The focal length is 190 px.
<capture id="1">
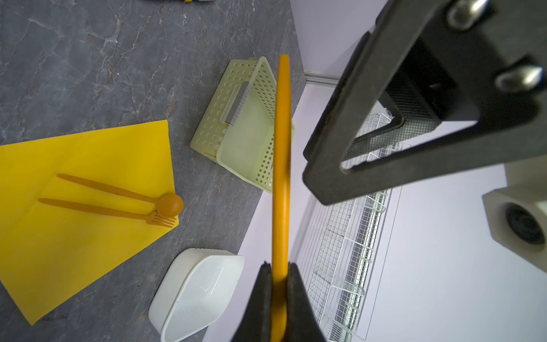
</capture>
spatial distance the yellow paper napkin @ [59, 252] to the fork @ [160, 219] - 12 cm
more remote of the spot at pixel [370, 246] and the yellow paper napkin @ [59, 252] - the spot at pixel [370, 246]
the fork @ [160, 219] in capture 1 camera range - 34 cm
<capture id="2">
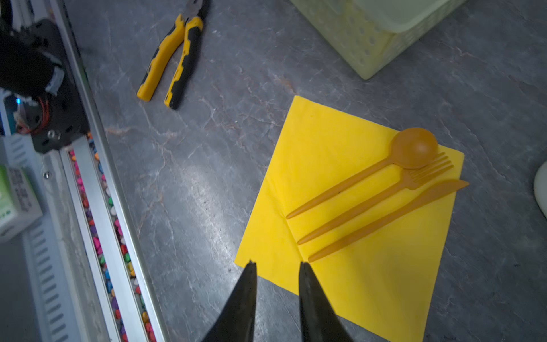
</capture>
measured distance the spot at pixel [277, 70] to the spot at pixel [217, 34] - 10 cm
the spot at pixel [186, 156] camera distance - 24 cm
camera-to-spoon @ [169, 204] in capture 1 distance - 34 cm
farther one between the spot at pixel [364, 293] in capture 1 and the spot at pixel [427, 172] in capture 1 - the spot at pixel [364, 293] in capture 1
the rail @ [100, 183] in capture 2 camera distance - 25 cm
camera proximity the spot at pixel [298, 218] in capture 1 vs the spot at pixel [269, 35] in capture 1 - the spot at pixel [269, 35] in capture 1
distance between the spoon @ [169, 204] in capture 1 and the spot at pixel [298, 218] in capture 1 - 46 cm
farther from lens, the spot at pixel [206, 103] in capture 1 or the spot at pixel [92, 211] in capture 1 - the spot at pixel [206, 103] in capture 1
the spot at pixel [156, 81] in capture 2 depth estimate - 26 cm
